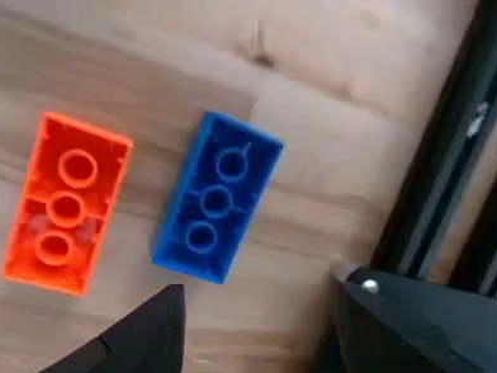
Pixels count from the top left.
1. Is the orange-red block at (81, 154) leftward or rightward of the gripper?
left
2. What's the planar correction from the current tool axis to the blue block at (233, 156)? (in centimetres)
0.8 to the left / 2.5 up
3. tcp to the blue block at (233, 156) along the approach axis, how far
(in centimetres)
7.1
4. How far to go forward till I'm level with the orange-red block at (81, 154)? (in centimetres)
5.3
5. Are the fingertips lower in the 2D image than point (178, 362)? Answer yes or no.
no
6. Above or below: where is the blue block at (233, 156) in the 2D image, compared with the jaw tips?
above
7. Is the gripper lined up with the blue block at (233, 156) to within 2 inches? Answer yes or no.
yes
